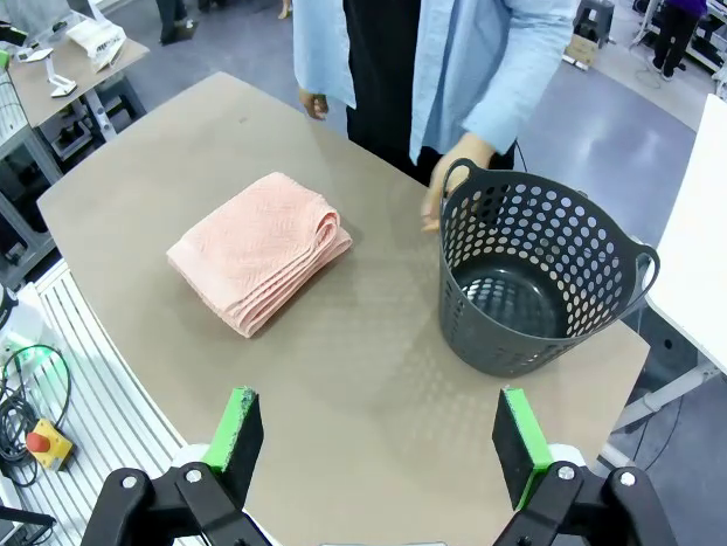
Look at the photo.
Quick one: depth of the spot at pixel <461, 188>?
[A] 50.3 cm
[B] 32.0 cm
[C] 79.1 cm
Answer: [A] 50.3 cm
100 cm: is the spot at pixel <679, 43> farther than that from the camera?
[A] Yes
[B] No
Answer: [A] Yes
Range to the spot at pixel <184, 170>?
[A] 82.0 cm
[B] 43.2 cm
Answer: [A] 82.0 cm
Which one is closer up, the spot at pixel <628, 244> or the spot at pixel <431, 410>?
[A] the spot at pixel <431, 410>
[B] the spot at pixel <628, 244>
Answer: [B] the spot at pixel <628, 244>
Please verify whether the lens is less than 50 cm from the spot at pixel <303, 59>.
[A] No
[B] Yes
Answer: [A] No
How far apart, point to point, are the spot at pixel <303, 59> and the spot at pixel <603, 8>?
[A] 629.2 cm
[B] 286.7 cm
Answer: [B] 286.7 cm
